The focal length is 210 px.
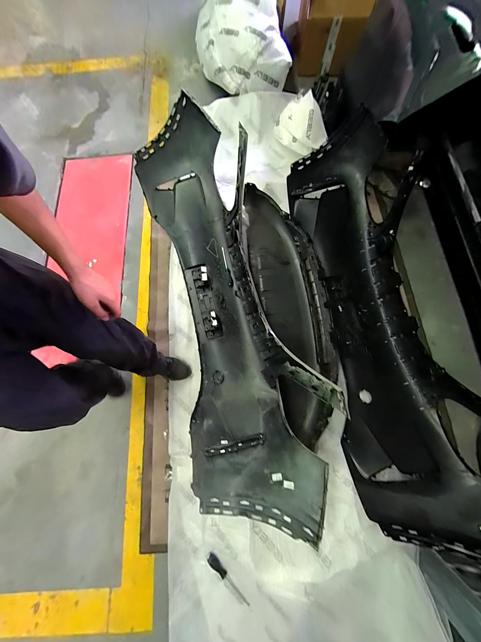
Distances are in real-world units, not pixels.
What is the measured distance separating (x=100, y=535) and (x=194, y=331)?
111.3cm

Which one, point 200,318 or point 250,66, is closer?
point 200,318

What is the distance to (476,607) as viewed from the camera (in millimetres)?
715

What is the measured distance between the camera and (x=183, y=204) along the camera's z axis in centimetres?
136.8

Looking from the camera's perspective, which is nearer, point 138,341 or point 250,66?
point 138,341

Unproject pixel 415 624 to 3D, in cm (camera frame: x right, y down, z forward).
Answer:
(66.7, 115.7, 81.5)

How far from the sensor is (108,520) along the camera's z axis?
3.496 feet

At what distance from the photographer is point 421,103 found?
942mm

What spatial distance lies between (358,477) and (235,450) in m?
0.57

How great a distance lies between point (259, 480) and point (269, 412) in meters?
0.27

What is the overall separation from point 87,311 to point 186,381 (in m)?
0.69

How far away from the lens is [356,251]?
1.33 metres

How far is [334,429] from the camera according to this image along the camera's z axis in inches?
41.92

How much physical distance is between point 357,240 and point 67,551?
2.30 meters

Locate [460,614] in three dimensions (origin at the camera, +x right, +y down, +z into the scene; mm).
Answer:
(757, 1010, 735)

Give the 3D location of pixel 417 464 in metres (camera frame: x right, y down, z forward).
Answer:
(0.745, 0.606, 0.900)

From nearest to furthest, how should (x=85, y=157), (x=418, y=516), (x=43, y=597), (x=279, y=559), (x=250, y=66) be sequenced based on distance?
(x=418, y=516), (x=279, y=559), (x=43, y=597), (x=250, y=66), (x=85, y=157)

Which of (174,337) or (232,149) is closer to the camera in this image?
(174,337)

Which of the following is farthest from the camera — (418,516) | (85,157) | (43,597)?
(85,157)

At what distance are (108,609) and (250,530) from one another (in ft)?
2.38

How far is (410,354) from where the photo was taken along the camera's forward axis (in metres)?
1.12

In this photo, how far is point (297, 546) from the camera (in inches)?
36.71

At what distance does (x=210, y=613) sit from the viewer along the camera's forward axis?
0.93 meters
